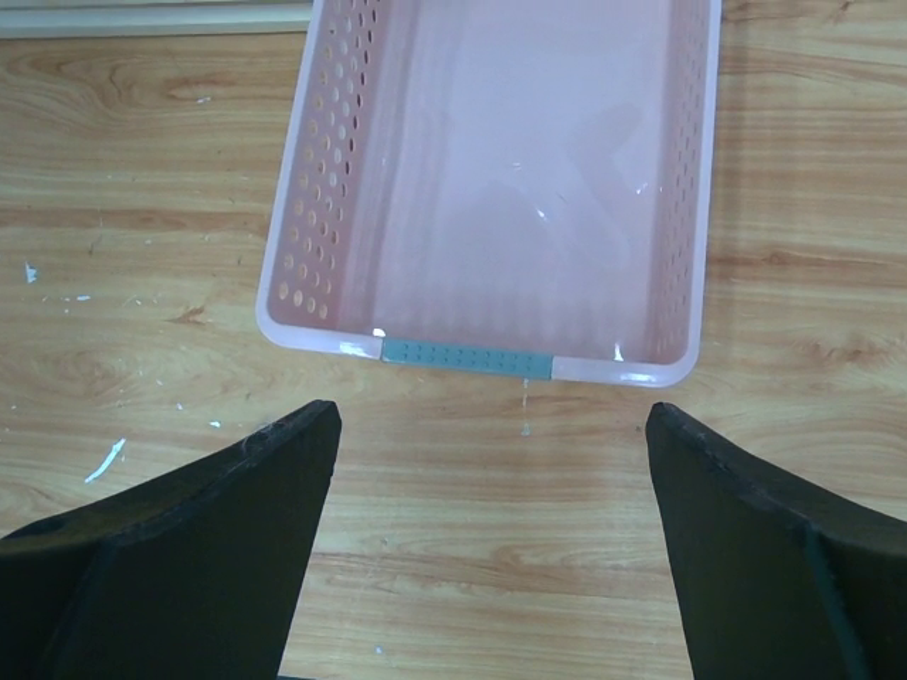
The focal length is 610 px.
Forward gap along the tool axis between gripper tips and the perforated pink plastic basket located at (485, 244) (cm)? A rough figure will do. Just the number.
20

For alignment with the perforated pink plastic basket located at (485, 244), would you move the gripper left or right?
left

